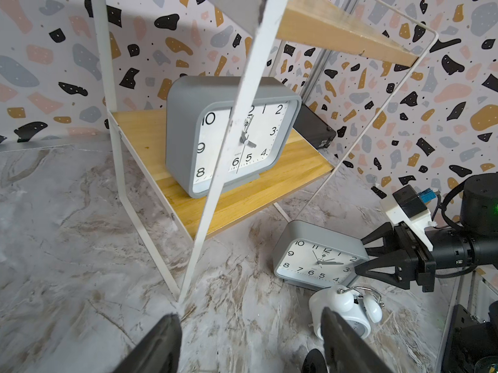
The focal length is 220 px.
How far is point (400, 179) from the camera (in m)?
0.72
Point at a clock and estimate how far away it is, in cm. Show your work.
Location: (316, 255)
Endpoints: (276, 245), (354, 270)
Apparent span = √((354 - 276)² + (270 - 245)²) = 82 px
Actual span ≈ 13.7 cm
Distance = focal length × actual span / apparent span = 220 × 13.7 / 82 = 36.8 cm
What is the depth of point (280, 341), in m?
0.33
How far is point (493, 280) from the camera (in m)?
0.62
